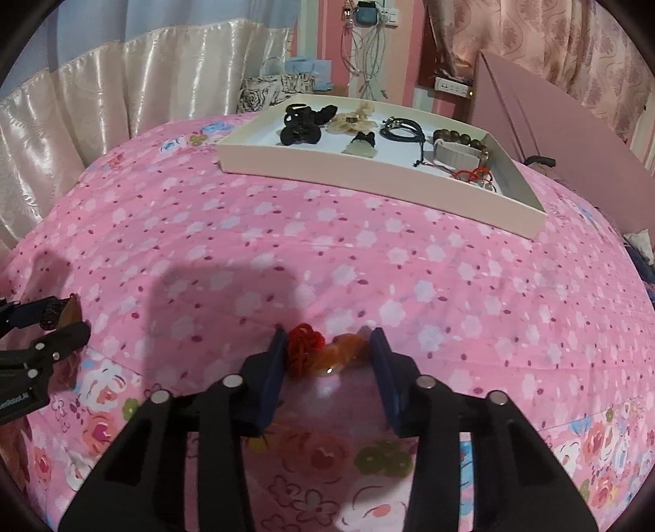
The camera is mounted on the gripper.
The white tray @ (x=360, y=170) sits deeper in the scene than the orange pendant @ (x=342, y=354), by 8.5 centimetres.
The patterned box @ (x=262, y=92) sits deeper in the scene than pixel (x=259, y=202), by 41.5 centimetres.
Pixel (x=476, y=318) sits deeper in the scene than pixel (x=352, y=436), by 4.1 centimetres.
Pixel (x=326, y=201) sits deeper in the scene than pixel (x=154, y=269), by 5.2 centimetres.
